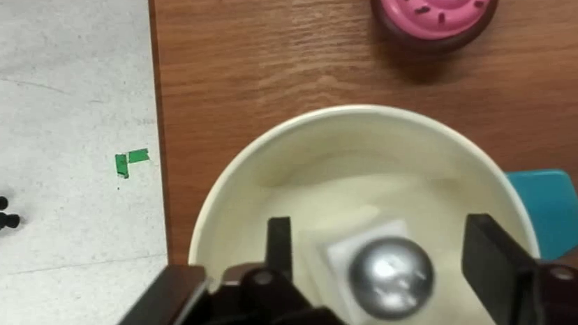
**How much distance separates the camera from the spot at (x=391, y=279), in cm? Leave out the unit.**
22.0

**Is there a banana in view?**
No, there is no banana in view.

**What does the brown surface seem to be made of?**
Wood.

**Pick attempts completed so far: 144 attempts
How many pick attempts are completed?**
144 pick attempts have been completed so far.

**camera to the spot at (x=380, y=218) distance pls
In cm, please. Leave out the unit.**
23.9

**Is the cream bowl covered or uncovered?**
Uncovered.

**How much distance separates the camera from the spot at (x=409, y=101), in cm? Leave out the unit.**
24.0

